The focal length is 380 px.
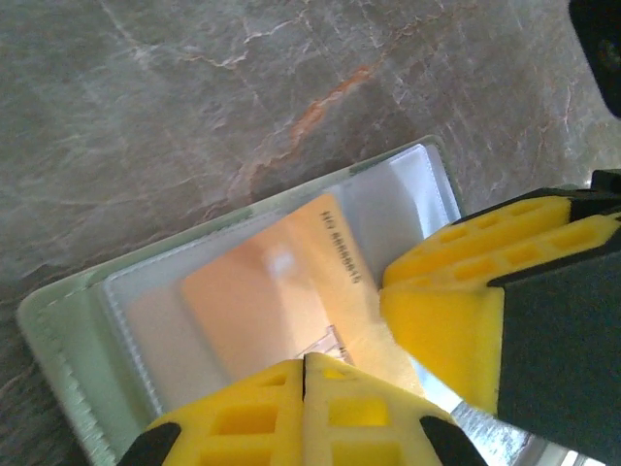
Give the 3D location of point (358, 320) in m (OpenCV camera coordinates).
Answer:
(0.017, 0.028, 0.121)

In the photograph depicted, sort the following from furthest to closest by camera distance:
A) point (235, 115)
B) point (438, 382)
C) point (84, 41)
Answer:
point (438, 382), point (235, 115), point (84, 41)

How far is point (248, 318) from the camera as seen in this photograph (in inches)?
4.10

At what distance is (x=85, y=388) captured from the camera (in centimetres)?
8.4

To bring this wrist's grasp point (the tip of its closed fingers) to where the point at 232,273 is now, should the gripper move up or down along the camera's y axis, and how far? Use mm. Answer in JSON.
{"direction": "up", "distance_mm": 24}

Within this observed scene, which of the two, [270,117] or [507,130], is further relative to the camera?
[507,130]

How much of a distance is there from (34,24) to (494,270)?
0.411 feet

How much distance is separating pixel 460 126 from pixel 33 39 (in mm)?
172

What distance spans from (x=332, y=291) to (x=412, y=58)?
117mm

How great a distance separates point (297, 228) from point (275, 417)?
5.8cm

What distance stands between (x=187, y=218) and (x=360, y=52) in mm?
99

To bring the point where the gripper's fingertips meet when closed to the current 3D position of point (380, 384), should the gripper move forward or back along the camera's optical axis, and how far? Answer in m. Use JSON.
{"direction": "back", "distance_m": 0.020}

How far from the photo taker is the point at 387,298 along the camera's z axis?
0.116 m

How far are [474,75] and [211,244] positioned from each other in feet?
0.577

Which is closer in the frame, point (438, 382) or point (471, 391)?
point (471, 391)

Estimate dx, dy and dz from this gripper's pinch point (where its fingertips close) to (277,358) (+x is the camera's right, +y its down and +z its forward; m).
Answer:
(-0.009, 0.000, 0.014)

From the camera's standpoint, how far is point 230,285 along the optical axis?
10.3 centimetres

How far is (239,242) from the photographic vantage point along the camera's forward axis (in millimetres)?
107

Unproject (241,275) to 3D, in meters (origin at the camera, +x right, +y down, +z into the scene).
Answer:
(-0.018, 0.011, 0.105)

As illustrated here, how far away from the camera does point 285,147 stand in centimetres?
12.4

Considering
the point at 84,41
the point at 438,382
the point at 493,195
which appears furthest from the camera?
the point at 493,195

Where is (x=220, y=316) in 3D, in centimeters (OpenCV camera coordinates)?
(-2.3, 2.2, 10.1)

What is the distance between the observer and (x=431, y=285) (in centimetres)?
10.5

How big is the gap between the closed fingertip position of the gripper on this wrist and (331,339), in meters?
0.024

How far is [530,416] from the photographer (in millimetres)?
91

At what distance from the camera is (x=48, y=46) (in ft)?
0.287

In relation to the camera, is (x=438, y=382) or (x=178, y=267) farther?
(x=438, y=382)
